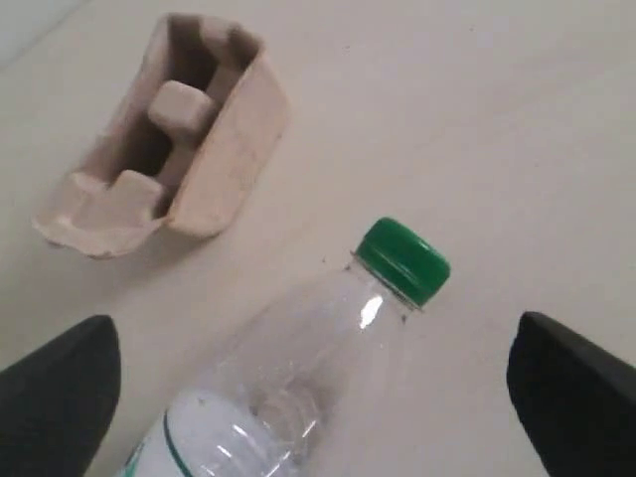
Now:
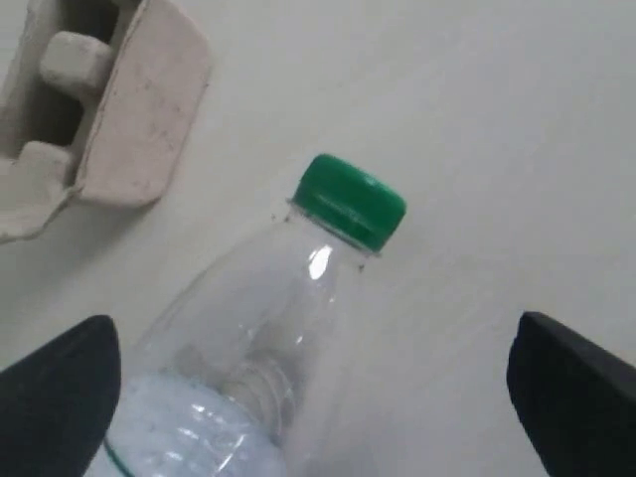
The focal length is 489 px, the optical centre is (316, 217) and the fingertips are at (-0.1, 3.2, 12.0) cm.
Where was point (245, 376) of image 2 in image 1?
[282, 403]
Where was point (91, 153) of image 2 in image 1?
[186, 189]
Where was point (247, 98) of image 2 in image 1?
[315, 153]
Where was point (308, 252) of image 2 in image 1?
[361, 300]
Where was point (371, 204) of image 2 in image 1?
[421, 265]
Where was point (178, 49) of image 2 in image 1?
[266, 106]
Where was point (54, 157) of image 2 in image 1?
[147, 186]
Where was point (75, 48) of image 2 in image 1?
[183, 97]
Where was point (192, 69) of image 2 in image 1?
[273, 122]
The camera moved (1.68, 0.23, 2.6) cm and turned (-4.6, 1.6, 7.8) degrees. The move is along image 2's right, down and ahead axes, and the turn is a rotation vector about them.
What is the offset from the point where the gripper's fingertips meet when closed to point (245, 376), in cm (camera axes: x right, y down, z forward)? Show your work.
In image 1: (282, 403)
Lens distortion: small
With the camera's turn undone = (282, 403) rotated by (4.6, -1.6, -7.8) degrees = (292, 363)
Parallax in x = 292 - 245 = 47 px
Pixels from centre = 292 - 316 = -24 px
Depth = (focal length × move right - pixels from centre × move ahead) / parallax = (489 × 1.68 - (-24) × 2.6) / 47 = (821.52 - (-62.4)) / 47 = 883.92 / 47 = 18.8 cm
Right of the camera = (x - centre x) × depth / focal length = (245 - 316) × 18.8 / 489 = -2.7 cm
Down from the camera = (y - centre y) × depth / focal length = (376 - 217) × 18.8 / 489 = 6.1 cm
Offset = (right, down, depth) - fingertips = (-2.7, 6.1, 18.8) - (-0.1, 3.2, 12.0) = (-2.6, 2.9, 6.8) cm
Would the fingertips close on that exact spot? no
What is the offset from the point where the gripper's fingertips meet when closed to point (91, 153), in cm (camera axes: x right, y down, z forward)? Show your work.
In image 1: (186, 189)
Lens distortion: small
With the camera's turn undone = (186, 189) rotated by (4.6, -1.6, -7.8) degrees = (165, 168)
Parallax in x = 165 - 91 = 74 px
Pixels from centre = 165 - 316 = -151 px
Depth = (focal length × move right - pixels from centre × move ahead) / parallax = (489 × 1.68 - (-151) × 2.6) / 74 = (821.52 - (-392.6)) / 74 = 1214.12 / 74 = 16.4 cm
Right of the camera = (x - centre x) × depth / focal length = (91 - 316) × 16.4 / 489 = -7.5 cm
Down from the camera = (y - centre y) × depth / focal length = (153 - 217) × 16.4 / 489 = -2.1 cm
Offset = (right, down, depth) - fingertips = (-7.5, -2.1, 16.4) - (-0.1, 3.2, 12.0) = (-7.4, -5.3, 4.4) cm
Would the fingertips close on that exact spot? no
